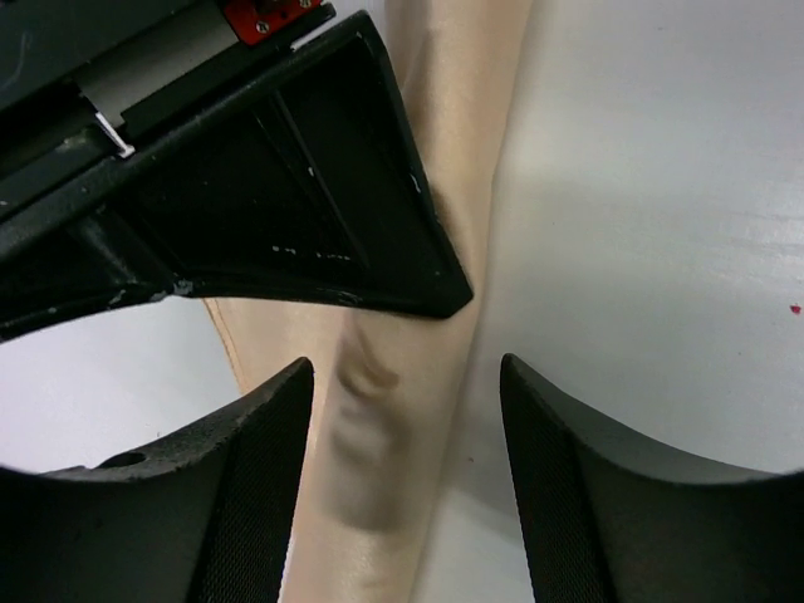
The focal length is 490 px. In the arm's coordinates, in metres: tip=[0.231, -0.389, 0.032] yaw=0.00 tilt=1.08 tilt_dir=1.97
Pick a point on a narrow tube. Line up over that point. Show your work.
Narrow tube: at (378, 504)
Going straight down, the gripper lands at: (403, 365)
Error right in the image ~ -0.012 m
Error up in the image ~ -0.044 m
Image right, in the arm's axes = (cos(yaw), sin(yaw)) = (cos(0.00), sin(0.00)) = (1.000, 0.000)
Image up, in the arm's axes = (-sin(yaw), cos(yaw)) = (0.000, 1.000)
Move = error right * image right + error up * image up = -0.012 * (1.000, 0.000) + (-0.044) * (0.000, 1.000) = (-0.012, -0.044) m
Goal = tip + move = (0.231, -0.389) + (-0.012, -0.044) = (0.219, -0.433) m
Length of the move = sqrt((-0.012)**2 + (-0.044)**2) = 0.046 m
Lined up before the move (within 0.02 m)? 0.046 >= 0.02, so no
